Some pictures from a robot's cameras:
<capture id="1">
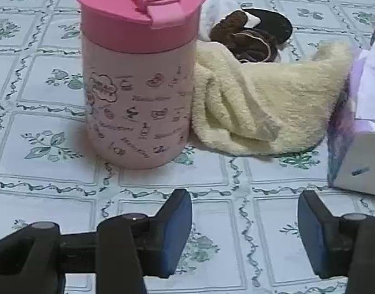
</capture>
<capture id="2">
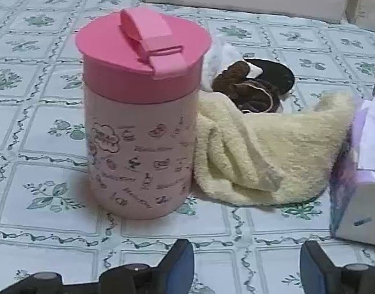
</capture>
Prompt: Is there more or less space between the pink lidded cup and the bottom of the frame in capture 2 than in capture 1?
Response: less

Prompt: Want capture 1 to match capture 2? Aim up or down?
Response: up

